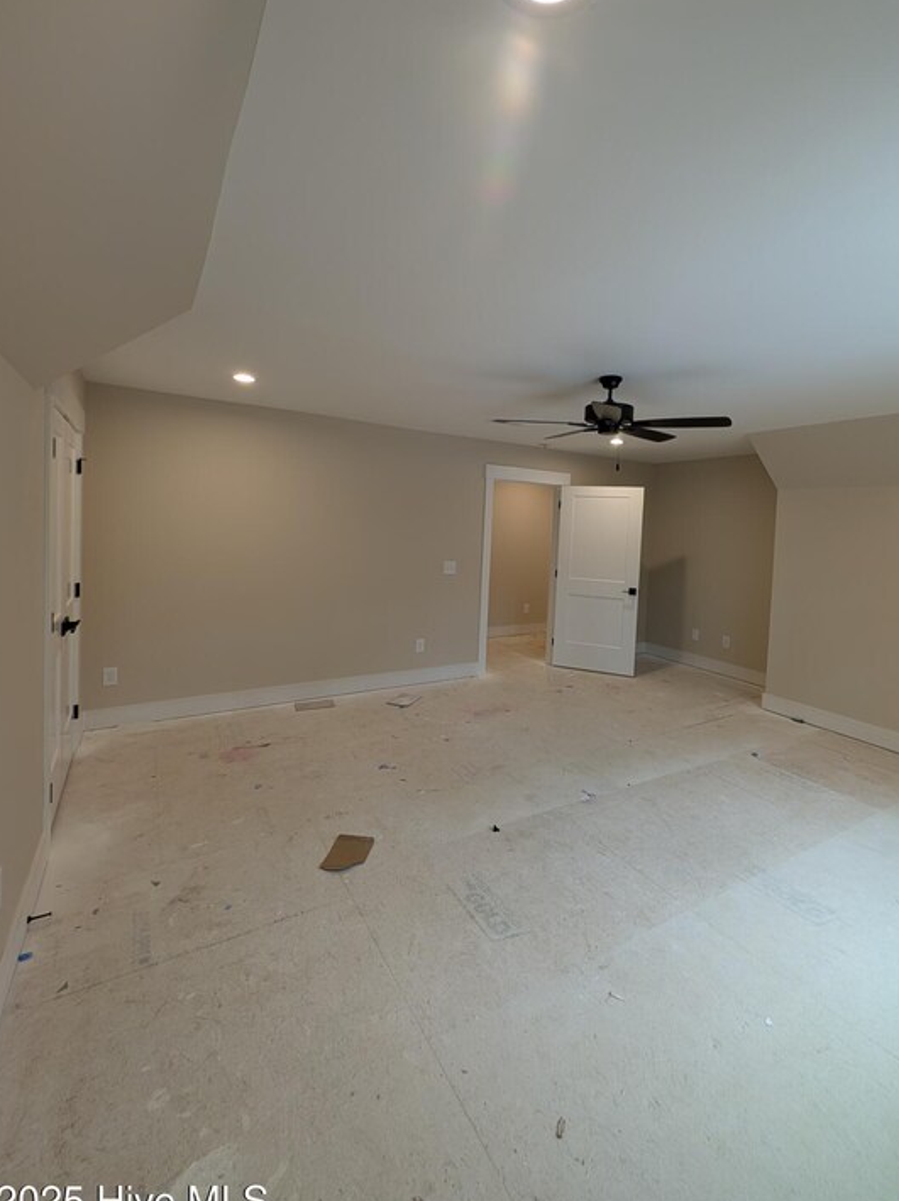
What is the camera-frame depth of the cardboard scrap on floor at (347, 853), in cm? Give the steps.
Edge pixels: (320, 870), (373, 837)
Real span across the view: about 28.0 cm
Span in pixels = sqrt((373 - 320)^2 + (870 - 837)^2) = 62 px
Focal length: about 530 px
Depth = focal length * real span / span in pixels = 530 * 28.0 / 62 = 239.4 cm
